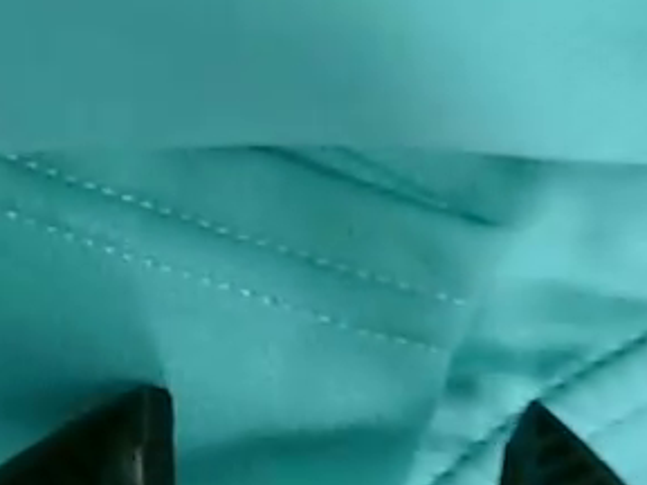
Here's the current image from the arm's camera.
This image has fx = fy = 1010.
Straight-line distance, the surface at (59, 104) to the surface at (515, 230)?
~5.7 centimetres
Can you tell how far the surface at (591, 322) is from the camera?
~13.4 centimetres
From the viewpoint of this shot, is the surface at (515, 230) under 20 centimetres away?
Yes
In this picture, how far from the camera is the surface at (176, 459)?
~13.4 centimetres
